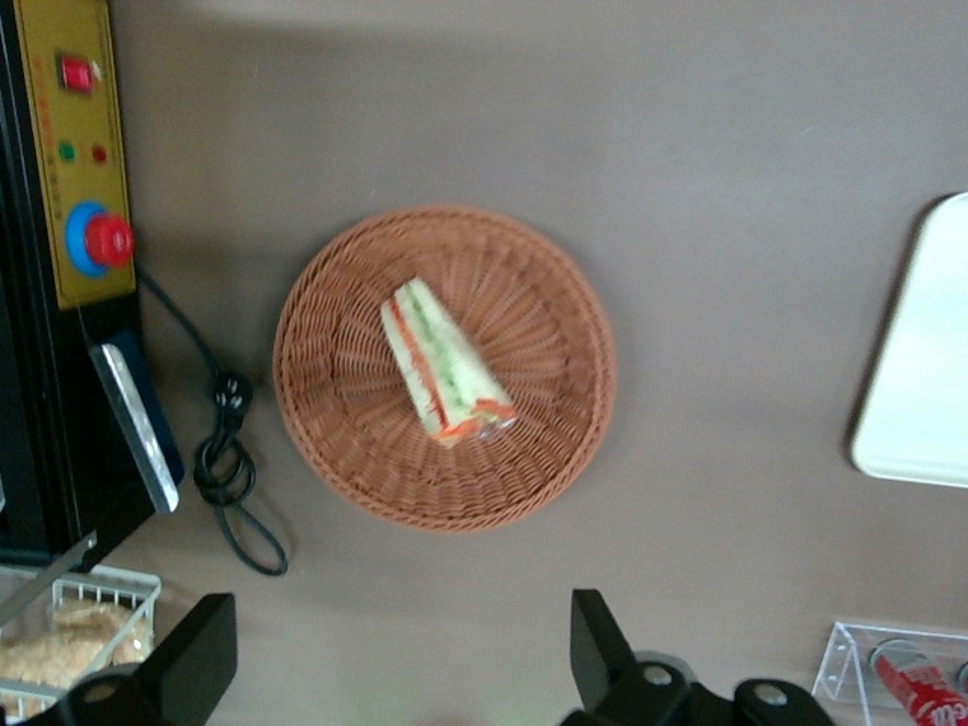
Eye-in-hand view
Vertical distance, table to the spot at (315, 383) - 1.3 in
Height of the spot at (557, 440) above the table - 1.2 in
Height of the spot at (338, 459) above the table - 1.8 in
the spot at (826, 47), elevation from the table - 0.0 in
